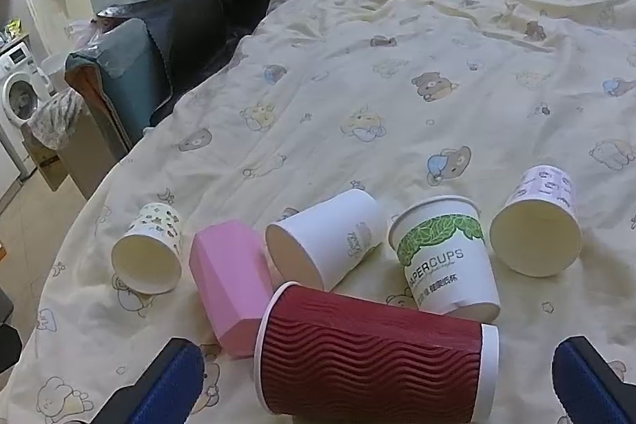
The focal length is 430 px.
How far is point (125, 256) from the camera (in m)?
0.344
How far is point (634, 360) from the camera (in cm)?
23.6
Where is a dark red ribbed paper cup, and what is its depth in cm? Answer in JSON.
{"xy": [343, 358], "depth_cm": 21.6}
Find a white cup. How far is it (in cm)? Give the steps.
Position in the image: (438, 243)
Endpoints: (405, 273), (487, 253)
Span in the image = √((487 − 405)² + (273 − 253)²) = 84 px
True span ≈ 5.8 cm
Depth = focal length × true span / span in the image = 430 × 5.8 / 84 = 29.7 cm
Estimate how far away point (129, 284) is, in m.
0.358
